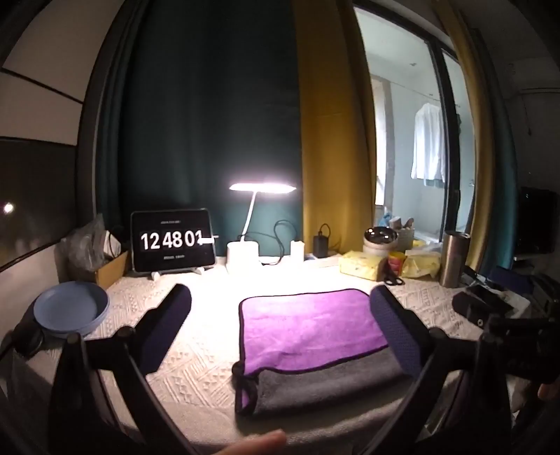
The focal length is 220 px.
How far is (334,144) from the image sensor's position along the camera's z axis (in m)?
0.648

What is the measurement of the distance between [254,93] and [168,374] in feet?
2.354

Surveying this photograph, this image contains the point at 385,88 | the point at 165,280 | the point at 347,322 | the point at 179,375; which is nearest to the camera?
the point at 179,375

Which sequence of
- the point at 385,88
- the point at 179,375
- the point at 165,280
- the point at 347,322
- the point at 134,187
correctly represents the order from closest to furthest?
the point at 179,375
the point at 347,322
the point at 165,280
the point at 134,187
the point at 385,88

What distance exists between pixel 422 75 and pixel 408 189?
161.2 centimetres

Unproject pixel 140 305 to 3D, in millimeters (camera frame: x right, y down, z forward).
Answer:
(-302, 172, 378)

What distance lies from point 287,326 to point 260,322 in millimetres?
51

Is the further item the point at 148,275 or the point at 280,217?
the point at 280,217

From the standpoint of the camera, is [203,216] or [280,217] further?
[280,217]

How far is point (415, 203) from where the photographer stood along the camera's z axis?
2.357m

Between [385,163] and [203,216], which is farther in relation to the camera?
[385,163]

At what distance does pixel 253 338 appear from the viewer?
0.330m

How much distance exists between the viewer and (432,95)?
1.773 m

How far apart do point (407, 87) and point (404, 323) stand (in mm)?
3098

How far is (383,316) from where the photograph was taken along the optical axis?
0.090 meters

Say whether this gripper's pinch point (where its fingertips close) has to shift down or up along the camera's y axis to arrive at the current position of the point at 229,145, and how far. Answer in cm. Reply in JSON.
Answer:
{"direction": "up", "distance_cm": 28.4}

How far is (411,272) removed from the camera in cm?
53.0

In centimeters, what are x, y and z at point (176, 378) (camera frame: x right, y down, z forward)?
(-14.3, 21.2, 21.9)

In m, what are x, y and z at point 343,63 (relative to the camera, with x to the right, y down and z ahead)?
(0.224, -0.561, 0.555)

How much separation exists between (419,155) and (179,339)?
2310 mm

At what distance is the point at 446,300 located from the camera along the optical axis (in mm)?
391

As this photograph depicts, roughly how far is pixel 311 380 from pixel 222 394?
0.390ft

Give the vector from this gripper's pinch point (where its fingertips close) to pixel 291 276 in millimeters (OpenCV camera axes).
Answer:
(36, 107, 471)

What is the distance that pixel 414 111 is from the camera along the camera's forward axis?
195.8 centimetres

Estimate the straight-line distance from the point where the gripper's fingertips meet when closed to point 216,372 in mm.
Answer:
228

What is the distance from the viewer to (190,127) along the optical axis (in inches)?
22.97

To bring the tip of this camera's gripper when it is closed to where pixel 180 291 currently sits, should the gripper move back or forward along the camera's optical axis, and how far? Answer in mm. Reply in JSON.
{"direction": "back", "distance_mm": 34}
